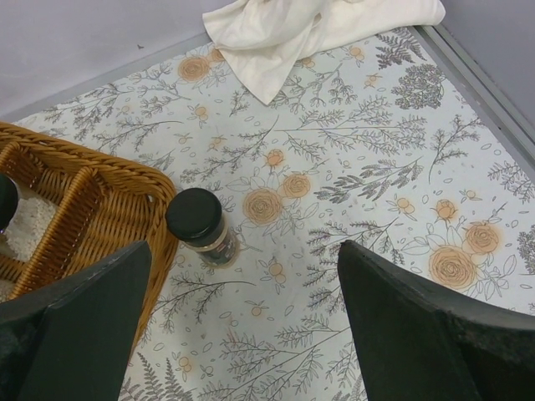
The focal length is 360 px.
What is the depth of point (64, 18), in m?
0.400
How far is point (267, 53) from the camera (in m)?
0.414
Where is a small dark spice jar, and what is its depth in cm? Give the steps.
Location: (197, 223)
Opposite edges: (188, 246), (222, 208)
Size in pixels = sqrt((222 - 188)^2 + (246 - 208)^2) = 51 px
Physical size: about 3.7 cm
Distance = focal length * physical size / size in pixels = 360 * 3.7 / 51 = 26.1 cm
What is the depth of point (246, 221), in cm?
36.2
